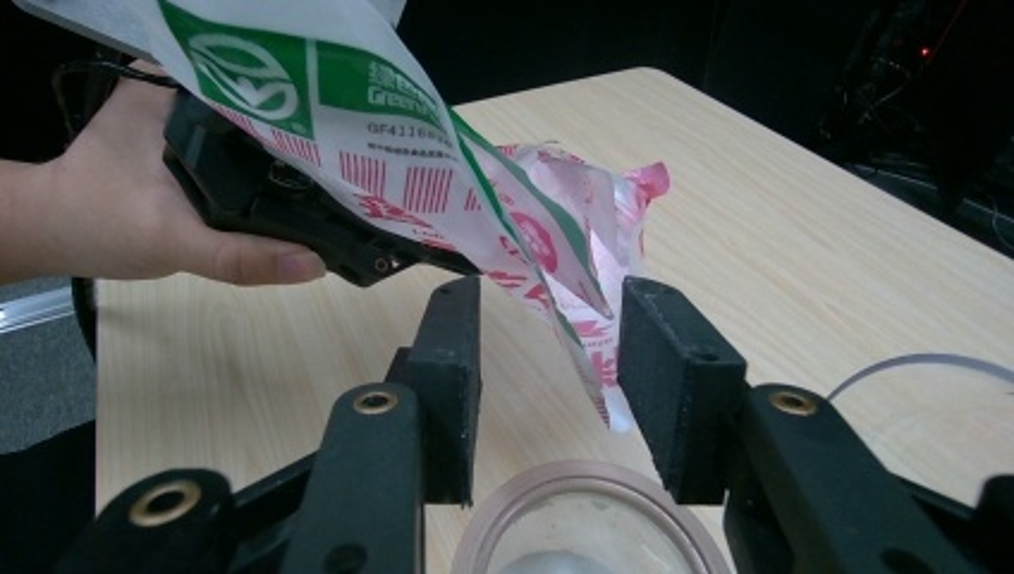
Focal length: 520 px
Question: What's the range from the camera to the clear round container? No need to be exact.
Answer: 17 cm

